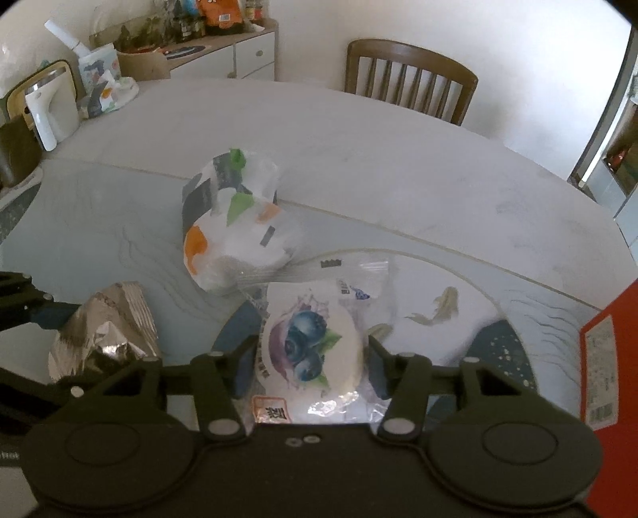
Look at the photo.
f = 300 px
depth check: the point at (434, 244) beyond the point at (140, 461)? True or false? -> true
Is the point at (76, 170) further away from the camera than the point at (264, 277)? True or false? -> true
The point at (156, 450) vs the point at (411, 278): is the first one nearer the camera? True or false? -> true
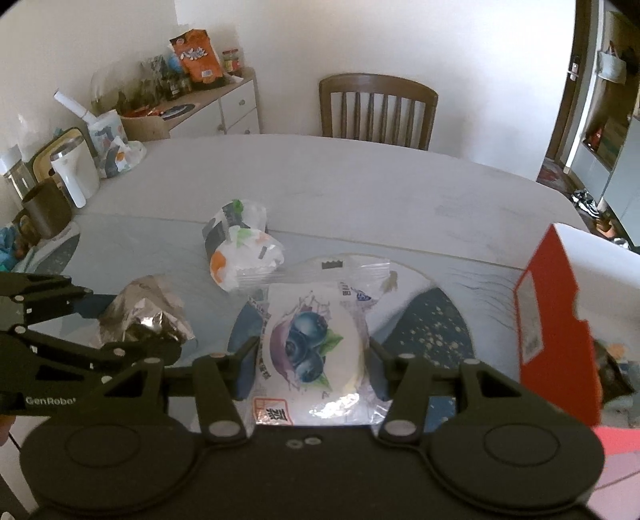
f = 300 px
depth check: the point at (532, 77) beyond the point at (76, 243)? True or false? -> true
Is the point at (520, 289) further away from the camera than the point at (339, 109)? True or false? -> false
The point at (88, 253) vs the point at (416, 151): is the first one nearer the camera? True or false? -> true
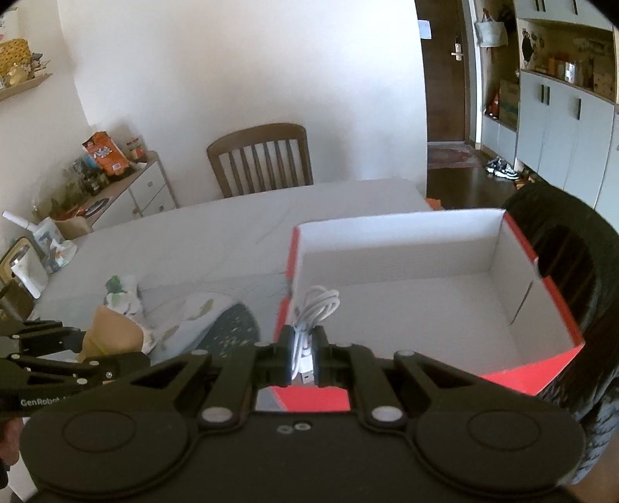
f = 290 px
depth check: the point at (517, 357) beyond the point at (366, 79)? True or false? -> false
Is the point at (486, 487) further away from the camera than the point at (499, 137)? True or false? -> false
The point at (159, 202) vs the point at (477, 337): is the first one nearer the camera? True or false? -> false
